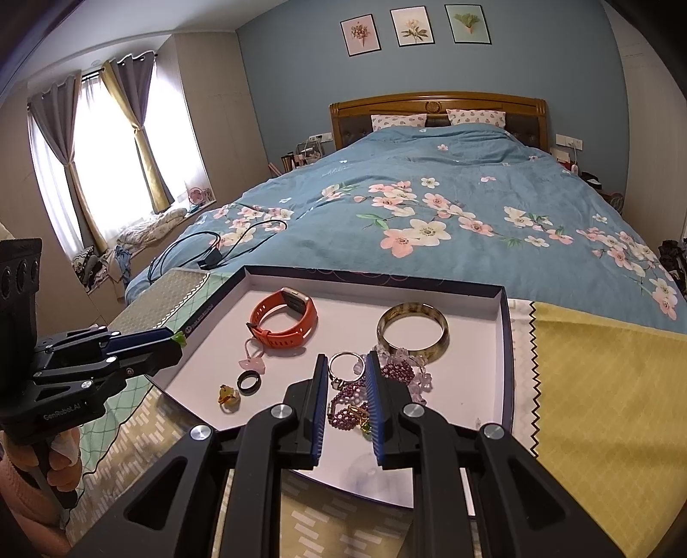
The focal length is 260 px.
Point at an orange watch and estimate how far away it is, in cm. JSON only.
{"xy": [296, 301], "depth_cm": 25.9}
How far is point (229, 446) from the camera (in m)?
0.07
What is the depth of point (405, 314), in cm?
24.3
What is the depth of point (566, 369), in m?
0.15
